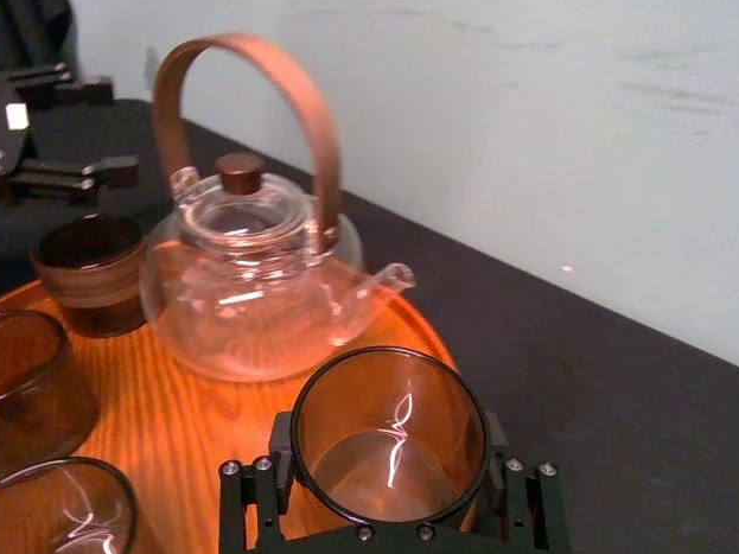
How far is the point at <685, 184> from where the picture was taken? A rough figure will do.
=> 32 cm, roughly.
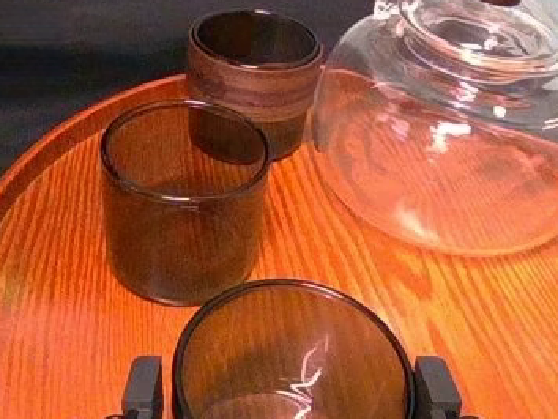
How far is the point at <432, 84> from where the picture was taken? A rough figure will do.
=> 27 cm, roughly.
